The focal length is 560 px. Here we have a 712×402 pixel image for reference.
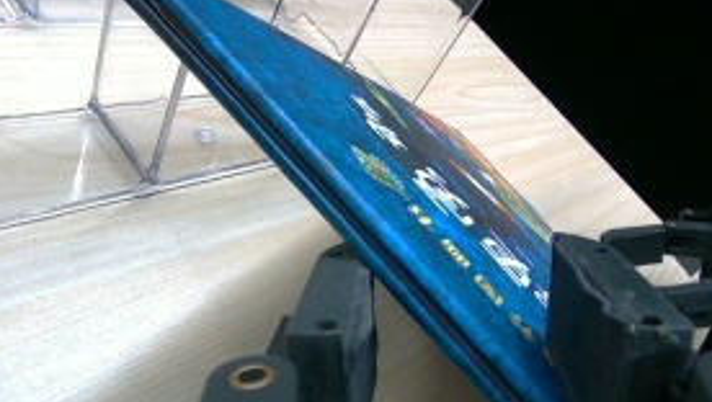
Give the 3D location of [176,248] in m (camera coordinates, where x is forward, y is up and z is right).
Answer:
(0.227, -0.019, -0.070)

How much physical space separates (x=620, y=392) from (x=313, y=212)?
0.215 metres

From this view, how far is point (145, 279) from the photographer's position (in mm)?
212

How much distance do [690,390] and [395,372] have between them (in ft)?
0.587

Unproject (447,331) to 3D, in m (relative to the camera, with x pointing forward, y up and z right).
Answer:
(0.084, -0.020, 0.014)

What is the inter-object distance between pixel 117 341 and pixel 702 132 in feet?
2.506

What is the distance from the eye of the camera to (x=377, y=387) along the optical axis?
0.223m

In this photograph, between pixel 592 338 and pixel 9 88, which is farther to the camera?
pixel 9 88

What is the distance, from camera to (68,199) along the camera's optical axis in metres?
0.218

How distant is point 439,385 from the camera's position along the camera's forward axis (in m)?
0.237

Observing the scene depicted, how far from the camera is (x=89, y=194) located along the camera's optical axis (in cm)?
22.3

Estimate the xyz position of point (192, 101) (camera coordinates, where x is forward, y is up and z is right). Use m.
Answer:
(0.283, 0.047, -0.078)

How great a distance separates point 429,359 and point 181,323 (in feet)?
0.349

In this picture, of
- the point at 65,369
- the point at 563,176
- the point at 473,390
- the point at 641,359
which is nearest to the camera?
the point at 641,359

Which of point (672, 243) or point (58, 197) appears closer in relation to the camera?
point (58, 197)

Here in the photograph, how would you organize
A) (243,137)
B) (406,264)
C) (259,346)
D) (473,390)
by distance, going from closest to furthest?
(406,264), (259,346), (473,390), (243,137)

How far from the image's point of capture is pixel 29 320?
0.606 feet

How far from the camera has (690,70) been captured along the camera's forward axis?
701 millimetres

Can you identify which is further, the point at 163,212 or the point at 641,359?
the point at 163,212

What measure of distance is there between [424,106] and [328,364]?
333 mm

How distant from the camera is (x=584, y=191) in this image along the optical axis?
1.394 feet

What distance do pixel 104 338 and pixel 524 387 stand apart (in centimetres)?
15.6

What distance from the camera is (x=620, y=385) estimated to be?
0.067m
